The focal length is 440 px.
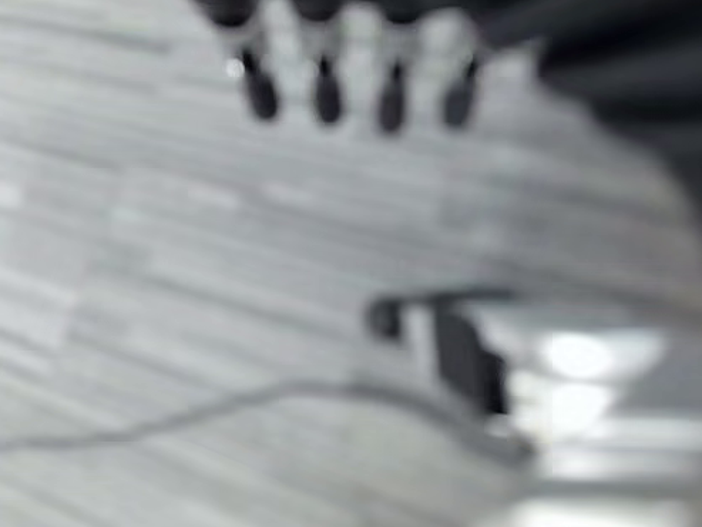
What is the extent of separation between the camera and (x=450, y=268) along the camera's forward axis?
0.555 metres

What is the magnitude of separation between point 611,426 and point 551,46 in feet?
0.602

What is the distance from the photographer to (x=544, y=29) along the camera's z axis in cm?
6.7

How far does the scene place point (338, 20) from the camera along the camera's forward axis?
0.124m

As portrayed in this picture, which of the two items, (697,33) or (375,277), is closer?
(697,33)

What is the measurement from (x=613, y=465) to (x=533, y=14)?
0.634 feet

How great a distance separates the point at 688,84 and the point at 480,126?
0.522 m

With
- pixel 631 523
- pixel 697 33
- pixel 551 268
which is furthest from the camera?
pixel 551 268

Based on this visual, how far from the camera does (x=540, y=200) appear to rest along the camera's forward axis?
54.1 centimetres

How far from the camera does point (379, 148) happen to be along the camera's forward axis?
1.916 ft

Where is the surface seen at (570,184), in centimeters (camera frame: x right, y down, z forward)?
(27.4, -9.9, 53.7)

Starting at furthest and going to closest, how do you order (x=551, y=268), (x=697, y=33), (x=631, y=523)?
(x=551, y=268), (x=631, y=523), (x=697, y=33)

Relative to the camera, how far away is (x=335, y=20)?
0.123 m

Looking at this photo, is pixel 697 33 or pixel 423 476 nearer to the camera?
pixel 697 33

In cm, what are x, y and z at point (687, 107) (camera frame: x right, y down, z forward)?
(6.1, -2.8, 7.6)

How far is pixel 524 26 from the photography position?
0.066 m

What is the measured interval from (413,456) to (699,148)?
552 mm

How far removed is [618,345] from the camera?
0.695ft

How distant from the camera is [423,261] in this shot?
0.563m

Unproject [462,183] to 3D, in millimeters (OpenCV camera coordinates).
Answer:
(143, -104, 561)

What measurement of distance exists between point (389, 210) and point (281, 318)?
8.07 inches

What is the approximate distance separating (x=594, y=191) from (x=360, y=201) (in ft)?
0.961

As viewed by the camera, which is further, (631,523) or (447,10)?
(631,523)
